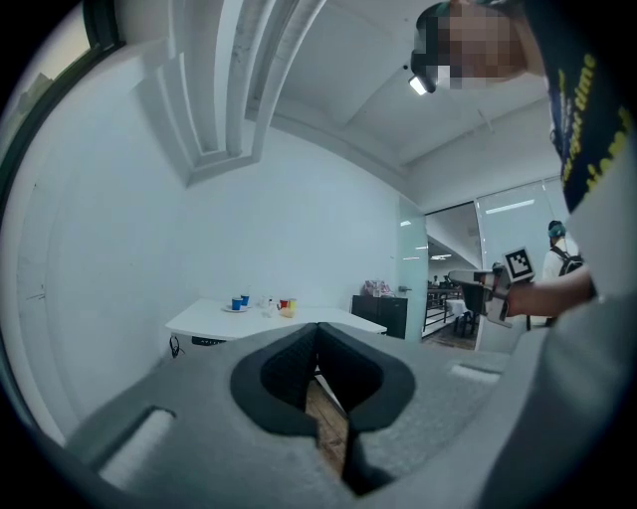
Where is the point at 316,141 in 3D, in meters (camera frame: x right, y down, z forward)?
(-0.055, -1.436, 1.715)

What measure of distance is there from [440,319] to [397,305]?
333.5 centimetres

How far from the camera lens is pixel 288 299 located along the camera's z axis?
4.070 feet

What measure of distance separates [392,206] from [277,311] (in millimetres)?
2064

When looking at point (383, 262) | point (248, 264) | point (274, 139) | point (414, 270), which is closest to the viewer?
point (248, 264)

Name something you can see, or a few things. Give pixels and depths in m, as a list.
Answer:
- cups [239,301]: 0.888 m

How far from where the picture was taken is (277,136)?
4.407 ft

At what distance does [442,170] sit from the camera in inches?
85.32

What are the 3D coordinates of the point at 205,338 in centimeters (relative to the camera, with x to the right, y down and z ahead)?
(-51.3, 39.6, 51.5)

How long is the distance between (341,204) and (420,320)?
2.308m

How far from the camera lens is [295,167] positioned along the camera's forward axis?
1.406 metres

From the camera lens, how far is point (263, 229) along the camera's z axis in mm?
1221

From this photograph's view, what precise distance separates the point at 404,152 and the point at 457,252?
3.224 meters

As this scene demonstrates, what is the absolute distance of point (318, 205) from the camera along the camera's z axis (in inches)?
58.58

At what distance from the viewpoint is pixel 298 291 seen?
1.313m

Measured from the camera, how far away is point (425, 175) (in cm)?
247.2

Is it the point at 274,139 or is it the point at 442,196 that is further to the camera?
the point at 442,196

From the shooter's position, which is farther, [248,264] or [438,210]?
[438,210]
